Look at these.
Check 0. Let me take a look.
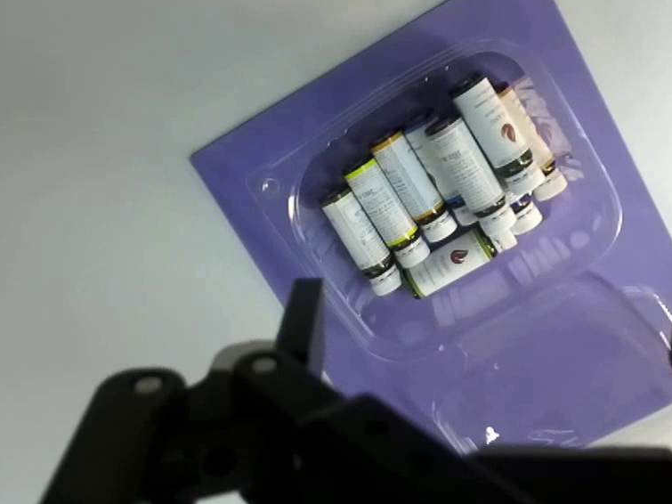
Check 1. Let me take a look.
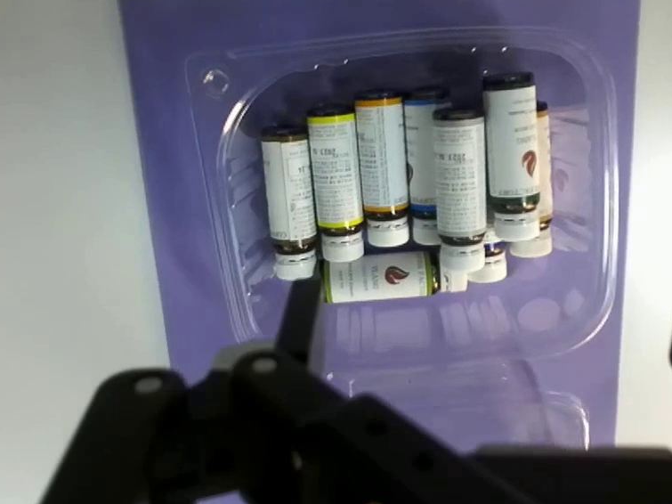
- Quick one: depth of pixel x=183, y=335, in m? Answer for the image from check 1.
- Around 0.380 m.
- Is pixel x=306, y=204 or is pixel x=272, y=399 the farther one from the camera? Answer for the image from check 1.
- Pixel x=306, y=204 is more distant.
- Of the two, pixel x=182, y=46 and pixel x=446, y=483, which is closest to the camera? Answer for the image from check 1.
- Pretty sure it's pixel x=446, y=483.
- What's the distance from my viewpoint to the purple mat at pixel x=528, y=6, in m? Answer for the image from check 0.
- It's 0.396 m away.
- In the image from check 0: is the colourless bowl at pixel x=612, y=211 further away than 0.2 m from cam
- yes
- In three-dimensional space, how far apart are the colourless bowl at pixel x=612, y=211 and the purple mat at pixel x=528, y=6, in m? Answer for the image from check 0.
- I'd say 0.146 m.
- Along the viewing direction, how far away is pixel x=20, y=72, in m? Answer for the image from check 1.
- 0.341 m from the camera.
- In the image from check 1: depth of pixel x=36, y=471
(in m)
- Estimated at 0.414 m.
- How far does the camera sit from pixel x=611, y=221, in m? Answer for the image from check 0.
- Close to 0.429 m.
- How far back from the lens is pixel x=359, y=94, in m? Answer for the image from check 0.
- About 0.427 m from the camera.
